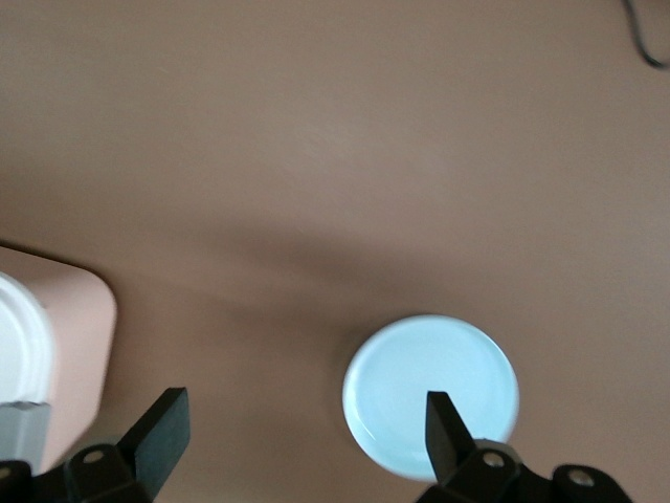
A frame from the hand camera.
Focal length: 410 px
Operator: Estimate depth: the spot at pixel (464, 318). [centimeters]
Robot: Close to 44 cm.
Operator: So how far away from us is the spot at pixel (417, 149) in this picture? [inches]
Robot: Estimated at 16 in.
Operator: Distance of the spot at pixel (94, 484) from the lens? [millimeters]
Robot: Roughly 96 mm.
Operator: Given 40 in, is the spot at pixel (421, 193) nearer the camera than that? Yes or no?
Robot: yes
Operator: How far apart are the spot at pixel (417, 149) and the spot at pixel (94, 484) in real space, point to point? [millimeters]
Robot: Estimated: 388 mm.
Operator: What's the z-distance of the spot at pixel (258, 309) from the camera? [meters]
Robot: 0.44 m.
